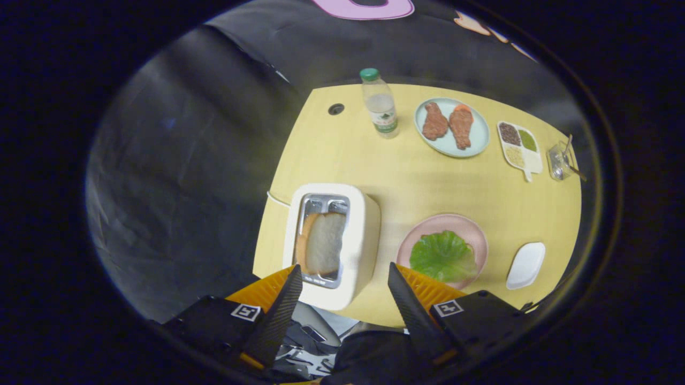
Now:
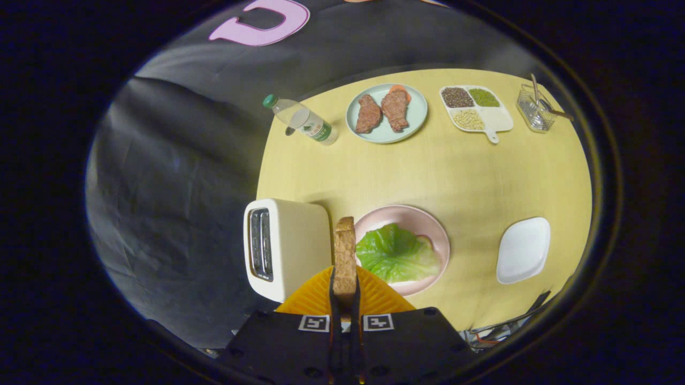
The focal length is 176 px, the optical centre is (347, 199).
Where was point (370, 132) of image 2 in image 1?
[434, 140]
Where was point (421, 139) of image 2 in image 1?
[477, 161]
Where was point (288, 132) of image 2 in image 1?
[332, 111]
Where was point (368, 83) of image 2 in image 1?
[432, 92]
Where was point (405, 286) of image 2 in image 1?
hidden
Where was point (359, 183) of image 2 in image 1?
[417, 186]
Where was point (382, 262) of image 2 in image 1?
[432, 264]
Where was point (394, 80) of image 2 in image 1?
[458, 98]
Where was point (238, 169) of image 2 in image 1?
[252, 138]
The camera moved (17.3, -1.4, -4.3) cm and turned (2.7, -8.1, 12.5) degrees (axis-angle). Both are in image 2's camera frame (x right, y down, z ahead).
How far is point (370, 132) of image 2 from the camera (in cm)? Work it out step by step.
Match in image 1: (434, 140)
Lens distortion: too large to triangulate
Depth by eye ≈ 39.6 cm
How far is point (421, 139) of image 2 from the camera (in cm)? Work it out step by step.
Match in image 1: (477, 161)
Lens distortion: too large to triangulate
Depth by eye ≈ 34.2 cm
